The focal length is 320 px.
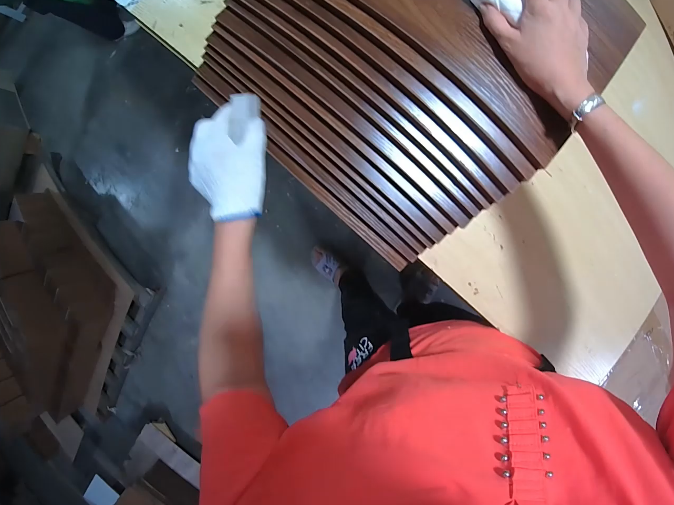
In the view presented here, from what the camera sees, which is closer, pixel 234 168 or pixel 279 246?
pixel 234 168

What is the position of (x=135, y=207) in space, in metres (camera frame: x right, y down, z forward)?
(-1.012, -0.208, 1.372)

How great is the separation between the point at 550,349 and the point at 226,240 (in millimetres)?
494

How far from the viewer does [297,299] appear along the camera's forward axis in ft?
4.406

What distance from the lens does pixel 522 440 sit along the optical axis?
6.64 inches

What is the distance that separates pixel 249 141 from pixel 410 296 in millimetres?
1049

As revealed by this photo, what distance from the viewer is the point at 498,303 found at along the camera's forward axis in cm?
41.8

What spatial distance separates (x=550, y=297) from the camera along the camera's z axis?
0.409 meters

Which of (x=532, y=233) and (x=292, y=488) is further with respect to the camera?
(x=532, y=233)

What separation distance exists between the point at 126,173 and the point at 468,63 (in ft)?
5.552

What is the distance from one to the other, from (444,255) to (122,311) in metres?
1.504

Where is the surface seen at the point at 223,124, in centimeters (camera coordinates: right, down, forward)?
(-13.7, -14.8, 34.4)

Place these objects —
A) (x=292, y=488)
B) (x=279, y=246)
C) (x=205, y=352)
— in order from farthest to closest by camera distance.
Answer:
(x=279, y=246) > (x=205, y=352) > (x=292, y=488)

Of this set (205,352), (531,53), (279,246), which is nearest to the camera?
(531,53)

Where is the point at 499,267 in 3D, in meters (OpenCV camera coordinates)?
(0.227, 0.023, 0.413)

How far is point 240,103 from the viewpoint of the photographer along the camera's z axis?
0.350 metres

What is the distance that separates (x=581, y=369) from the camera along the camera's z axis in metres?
0.417

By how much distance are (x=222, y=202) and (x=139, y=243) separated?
133.3 centimetres

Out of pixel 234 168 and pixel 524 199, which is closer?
pixel 234 168

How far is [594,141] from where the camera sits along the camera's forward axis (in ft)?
0.638

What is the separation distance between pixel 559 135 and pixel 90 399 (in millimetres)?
2243

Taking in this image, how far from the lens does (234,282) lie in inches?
13.41

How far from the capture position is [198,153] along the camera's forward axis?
342mm
